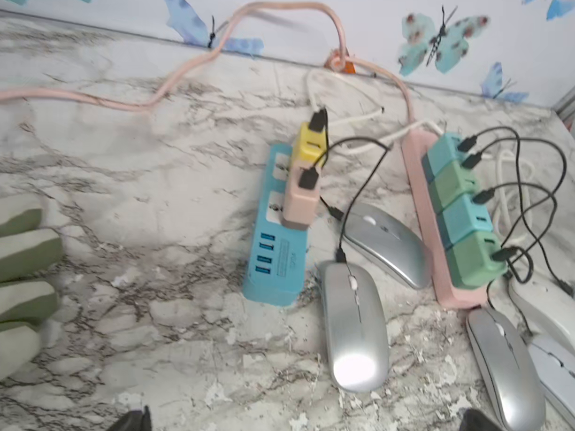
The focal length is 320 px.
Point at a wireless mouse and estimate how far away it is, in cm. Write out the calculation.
Position in the image: (385, 241)
Edge pixels: (349, 214), (431, 275)
Span in pixels = sqrt((431 - 349)**2 + (275 - 214)**2) = 102 px
True span ~ 10.8 cm
Distance = focal length * true span / span in pixels = 320 * 10.8 / 102 = 33.9 cm
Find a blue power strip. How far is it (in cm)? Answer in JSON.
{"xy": [275, 268], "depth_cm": 27.3}
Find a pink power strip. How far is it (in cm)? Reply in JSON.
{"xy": [454, 297], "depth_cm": 32.3}
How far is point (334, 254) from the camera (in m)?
0.34
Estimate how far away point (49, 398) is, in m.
0.21
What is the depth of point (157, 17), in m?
0.41
